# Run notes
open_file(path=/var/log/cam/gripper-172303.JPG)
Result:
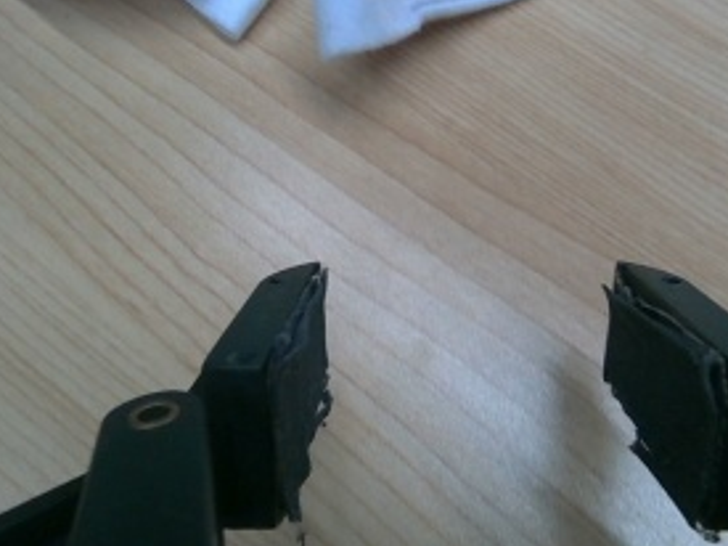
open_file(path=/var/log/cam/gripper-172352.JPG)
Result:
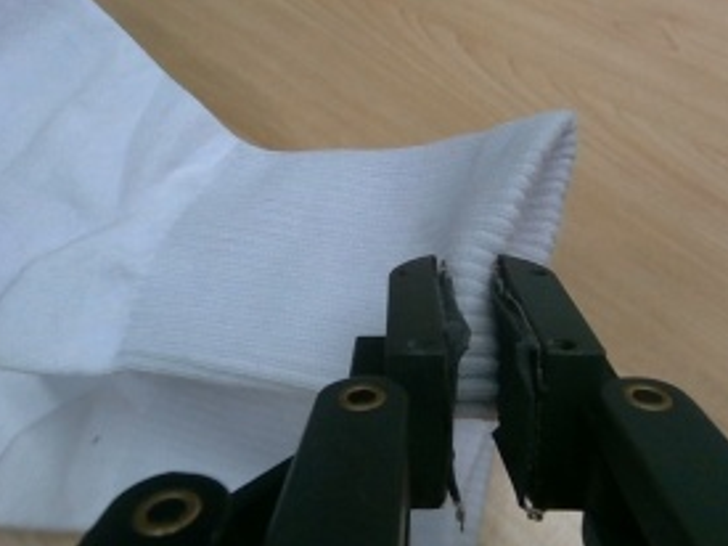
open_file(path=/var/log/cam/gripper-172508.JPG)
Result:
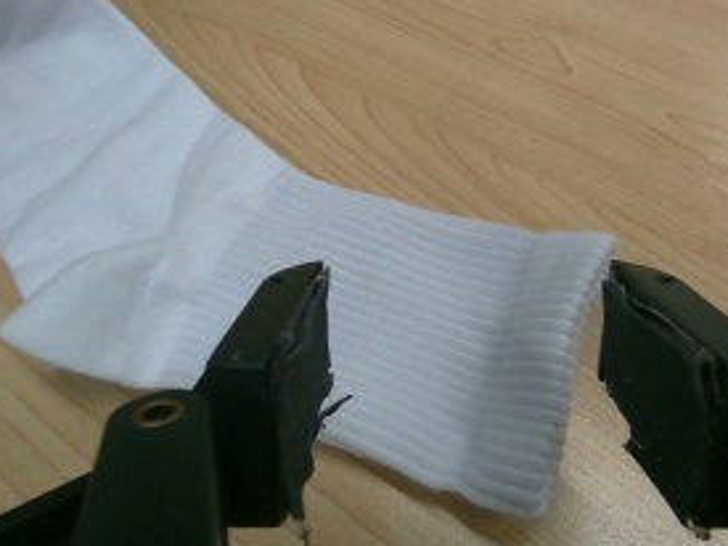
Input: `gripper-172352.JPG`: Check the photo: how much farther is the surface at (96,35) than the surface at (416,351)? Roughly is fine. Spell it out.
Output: one hundred thirty-two millimetres
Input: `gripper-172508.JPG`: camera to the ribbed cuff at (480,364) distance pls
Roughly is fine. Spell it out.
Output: one hundred forty millimetres
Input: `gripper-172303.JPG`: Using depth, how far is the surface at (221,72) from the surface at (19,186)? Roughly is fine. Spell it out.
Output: sixty millimetres
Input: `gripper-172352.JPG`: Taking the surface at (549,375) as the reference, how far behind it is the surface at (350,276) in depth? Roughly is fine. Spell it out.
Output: fifty-two millimetres
